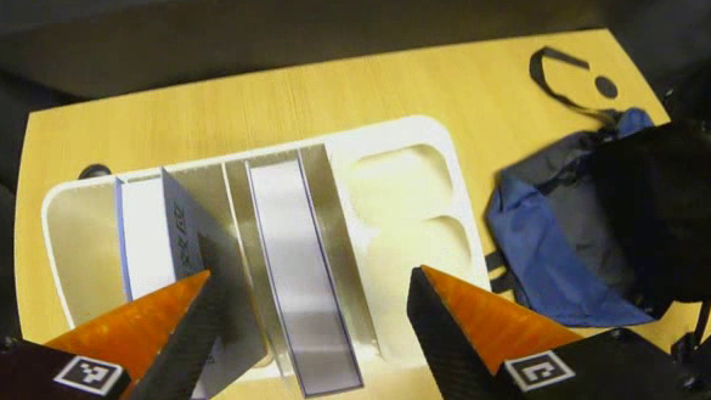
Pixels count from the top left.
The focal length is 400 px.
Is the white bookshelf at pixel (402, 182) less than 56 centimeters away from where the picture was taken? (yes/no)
Yes

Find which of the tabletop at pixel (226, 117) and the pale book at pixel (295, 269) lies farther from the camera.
The tabletop

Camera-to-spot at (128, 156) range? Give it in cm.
Roughly 44.7 centimeters

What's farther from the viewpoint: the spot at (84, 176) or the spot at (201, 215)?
The spot at (84, 176)

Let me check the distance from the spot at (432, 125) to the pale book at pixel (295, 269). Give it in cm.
Roughly 17.3 centimeters

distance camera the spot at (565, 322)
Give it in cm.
Roughly 42.8 centimeters

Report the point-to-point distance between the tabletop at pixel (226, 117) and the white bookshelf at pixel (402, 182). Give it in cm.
Roughly 29.7 centimeters

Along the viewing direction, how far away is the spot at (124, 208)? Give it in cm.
Roughly 20.2 centimeters

